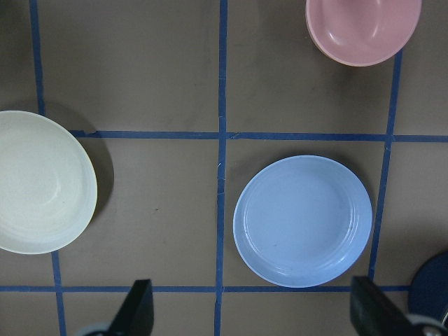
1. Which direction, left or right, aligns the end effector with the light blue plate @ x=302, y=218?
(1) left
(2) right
2
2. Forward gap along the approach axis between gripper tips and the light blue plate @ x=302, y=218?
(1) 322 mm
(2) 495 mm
1
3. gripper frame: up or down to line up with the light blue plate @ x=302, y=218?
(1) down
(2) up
1
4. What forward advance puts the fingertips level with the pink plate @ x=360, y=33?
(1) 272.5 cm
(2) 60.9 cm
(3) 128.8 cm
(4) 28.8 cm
4
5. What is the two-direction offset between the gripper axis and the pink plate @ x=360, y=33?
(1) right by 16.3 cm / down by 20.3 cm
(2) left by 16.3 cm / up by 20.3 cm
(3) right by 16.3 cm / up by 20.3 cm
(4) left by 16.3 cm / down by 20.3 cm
3
